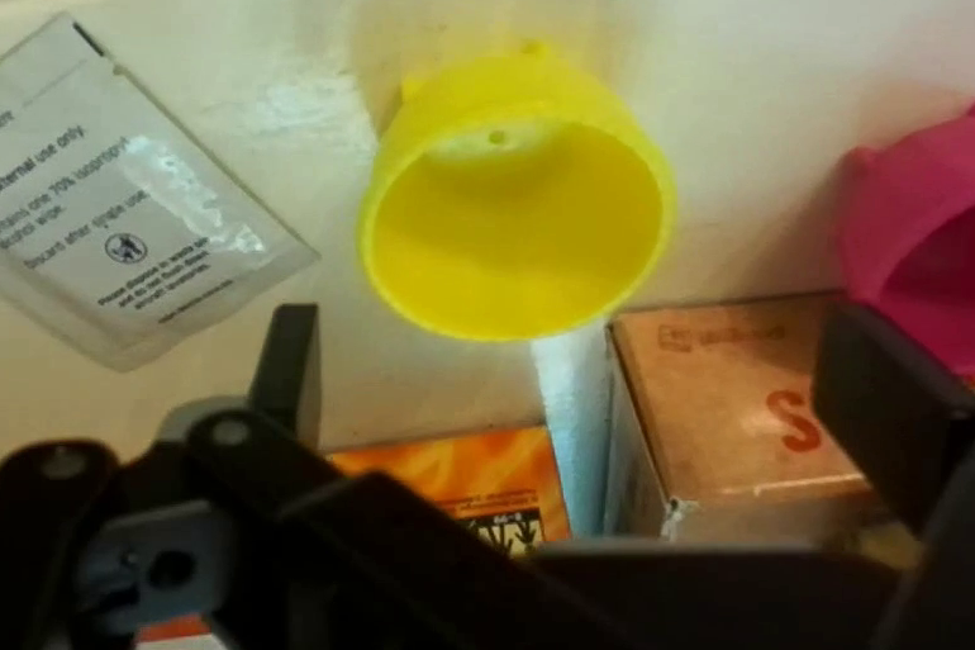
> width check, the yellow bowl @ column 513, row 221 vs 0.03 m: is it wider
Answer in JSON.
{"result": true}
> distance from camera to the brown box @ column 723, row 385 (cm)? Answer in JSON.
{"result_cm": 21.6}
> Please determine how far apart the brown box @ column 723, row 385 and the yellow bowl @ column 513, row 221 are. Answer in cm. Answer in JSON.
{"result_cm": 6.6}
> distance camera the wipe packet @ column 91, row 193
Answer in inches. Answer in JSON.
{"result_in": 7.8}
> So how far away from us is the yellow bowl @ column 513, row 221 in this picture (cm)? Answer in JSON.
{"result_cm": 19.8}
